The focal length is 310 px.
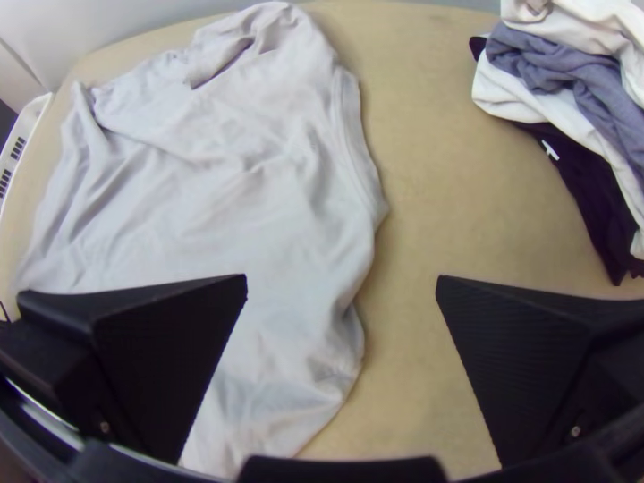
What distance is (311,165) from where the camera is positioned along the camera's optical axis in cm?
29.0

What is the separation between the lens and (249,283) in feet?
0.893

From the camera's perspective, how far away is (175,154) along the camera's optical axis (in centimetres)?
33.4

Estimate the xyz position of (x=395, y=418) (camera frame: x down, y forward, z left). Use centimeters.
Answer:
(14.9, 22.0, -5.7)

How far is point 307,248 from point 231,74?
261 mm

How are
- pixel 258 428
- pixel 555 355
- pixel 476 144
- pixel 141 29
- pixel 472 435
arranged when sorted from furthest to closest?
pixel 141 29 → pixel 476 144 → pixel 258 428 → pixel 472 435 → pixel 555 355

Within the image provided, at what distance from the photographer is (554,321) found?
4.7cm

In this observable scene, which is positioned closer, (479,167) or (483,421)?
(483,421)

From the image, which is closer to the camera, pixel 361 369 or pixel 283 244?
pixel 361 369

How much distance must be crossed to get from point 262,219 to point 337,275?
0.090m

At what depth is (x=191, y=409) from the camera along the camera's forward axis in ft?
0.239

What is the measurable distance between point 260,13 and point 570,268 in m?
0.477

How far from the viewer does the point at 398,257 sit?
0.834ft

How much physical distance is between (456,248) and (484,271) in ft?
0.106

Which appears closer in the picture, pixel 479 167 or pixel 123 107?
pixel 479 167

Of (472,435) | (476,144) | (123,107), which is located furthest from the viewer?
(123,107)

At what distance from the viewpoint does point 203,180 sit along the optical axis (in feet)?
1.031

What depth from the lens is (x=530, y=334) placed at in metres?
0.055

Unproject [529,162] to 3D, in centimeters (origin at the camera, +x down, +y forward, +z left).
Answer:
(-7.4, 24.7, -20.6)

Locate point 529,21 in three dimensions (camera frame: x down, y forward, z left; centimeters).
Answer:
(-17.1, 15.4, -16.5)

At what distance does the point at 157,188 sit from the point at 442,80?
35.3 centimetres

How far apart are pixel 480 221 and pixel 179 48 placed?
1.700 feet

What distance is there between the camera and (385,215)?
0.871 ft
